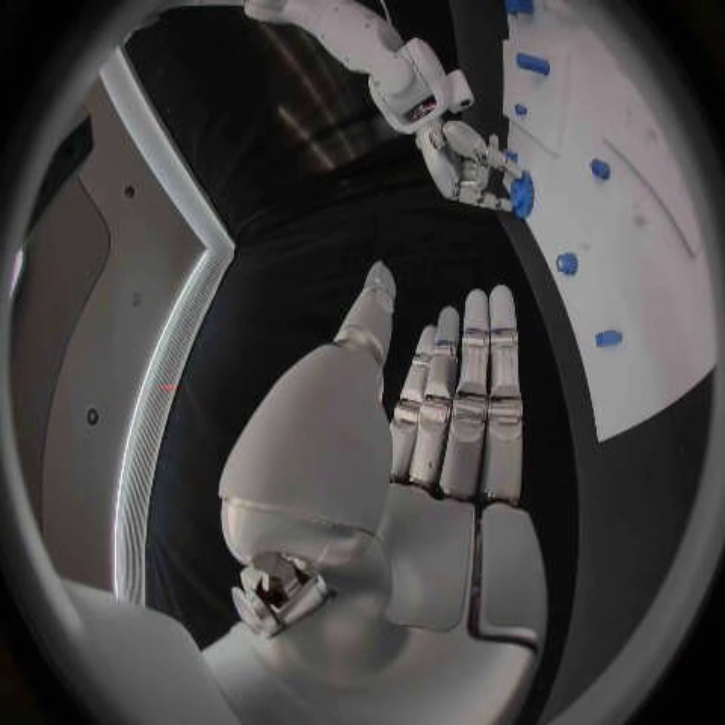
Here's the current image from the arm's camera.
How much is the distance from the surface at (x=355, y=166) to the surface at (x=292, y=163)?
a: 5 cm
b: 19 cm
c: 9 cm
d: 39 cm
d
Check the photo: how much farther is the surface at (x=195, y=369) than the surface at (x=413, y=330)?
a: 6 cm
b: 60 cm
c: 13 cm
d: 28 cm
d
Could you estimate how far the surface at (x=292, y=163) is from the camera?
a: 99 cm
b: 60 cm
a
